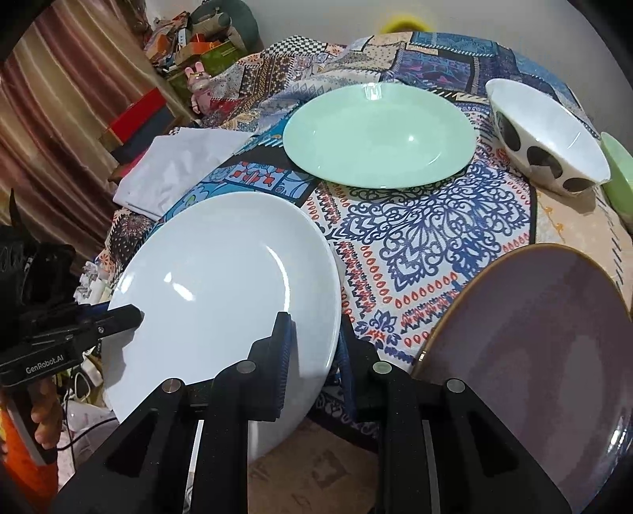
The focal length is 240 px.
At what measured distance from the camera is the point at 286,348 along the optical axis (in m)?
0.096

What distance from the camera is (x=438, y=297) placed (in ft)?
0.391

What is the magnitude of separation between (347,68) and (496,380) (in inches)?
21.85

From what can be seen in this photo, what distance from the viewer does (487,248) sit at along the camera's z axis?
0.118 m

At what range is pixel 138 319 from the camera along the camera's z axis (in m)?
0.158

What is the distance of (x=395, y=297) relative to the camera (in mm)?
131

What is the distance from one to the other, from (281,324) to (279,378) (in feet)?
0.109

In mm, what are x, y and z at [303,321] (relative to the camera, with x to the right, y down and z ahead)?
(-3, 30, 124)

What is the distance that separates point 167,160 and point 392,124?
1.942 feet

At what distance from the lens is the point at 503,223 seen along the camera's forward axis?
11.9 cm

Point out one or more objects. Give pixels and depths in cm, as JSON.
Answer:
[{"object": "green plate", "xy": [379, 134], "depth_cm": 20.5}]

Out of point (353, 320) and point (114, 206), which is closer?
point (353, 320)

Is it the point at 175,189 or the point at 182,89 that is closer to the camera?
the point at 175,189

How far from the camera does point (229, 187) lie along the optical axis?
21.9 cm

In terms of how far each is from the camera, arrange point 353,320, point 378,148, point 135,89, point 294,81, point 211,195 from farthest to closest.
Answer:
point 135,89
point 294,81
point 211,195
point 378,148
point 353,320

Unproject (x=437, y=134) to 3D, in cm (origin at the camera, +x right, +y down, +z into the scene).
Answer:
(12.1, -12.1, 18.5)

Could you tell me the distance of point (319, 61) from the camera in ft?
1.920

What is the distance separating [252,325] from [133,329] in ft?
0.359
